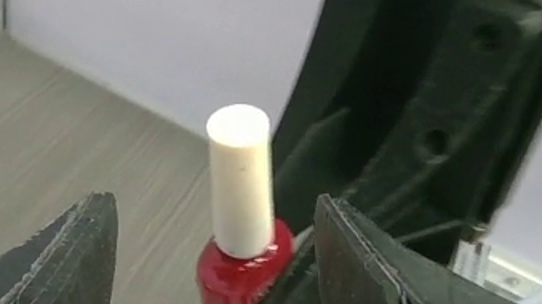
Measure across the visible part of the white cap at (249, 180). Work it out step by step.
Real size ≈ 1.5 cm
Edges: (211, 182), (270, 180)
Apparent size = √((270 - 211)² + (182 - 180)²) = 59 px
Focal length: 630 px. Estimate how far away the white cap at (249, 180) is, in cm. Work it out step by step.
Depth = focal length · real size / apparent size = 630 · 1.5 / 59 = 16.0 cm
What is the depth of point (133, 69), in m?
0.927
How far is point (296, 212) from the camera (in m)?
0.217
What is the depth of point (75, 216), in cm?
12.6
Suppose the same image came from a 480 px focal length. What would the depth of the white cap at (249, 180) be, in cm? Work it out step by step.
Depth = focal length · real size / apparent size = 480 · 1.5 / 59 = 12.2 cm
